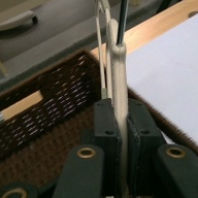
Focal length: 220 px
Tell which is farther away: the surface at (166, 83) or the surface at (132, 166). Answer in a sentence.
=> Given the surface at (166, 83) and the surface at (132, 166), the farther one from the lens is the surface at (166, 83).
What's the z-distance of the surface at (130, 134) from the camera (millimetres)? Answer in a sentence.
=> The depth of the surface at (130, 134) is 86 mm.
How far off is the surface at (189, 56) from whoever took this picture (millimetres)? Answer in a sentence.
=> The photo places the surface at (189, 56) at a depth of 473 mm.
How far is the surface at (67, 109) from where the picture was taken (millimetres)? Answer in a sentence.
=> The z-distance from the camera to the surface at (67, 109) is 403 mm.
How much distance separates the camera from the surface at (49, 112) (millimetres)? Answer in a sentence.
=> The surface at (49, 112) is at a depth of 382 mm.
